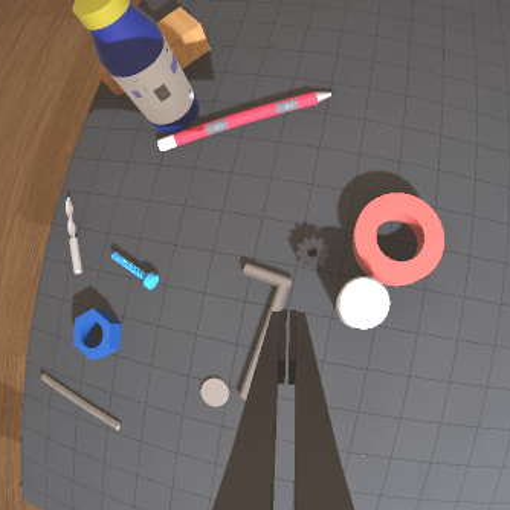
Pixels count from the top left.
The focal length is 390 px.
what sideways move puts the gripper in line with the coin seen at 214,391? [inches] Left: 2.1 inches.
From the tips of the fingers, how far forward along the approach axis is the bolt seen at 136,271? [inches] Approx. 4.5 inches.
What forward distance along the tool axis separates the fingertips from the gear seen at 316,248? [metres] Approx. 0.115 metres.
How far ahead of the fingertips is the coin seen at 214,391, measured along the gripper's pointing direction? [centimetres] Approx. 6.2 centimetres.
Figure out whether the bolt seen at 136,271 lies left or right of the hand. Left.
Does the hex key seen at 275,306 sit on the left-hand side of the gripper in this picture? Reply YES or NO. YES.
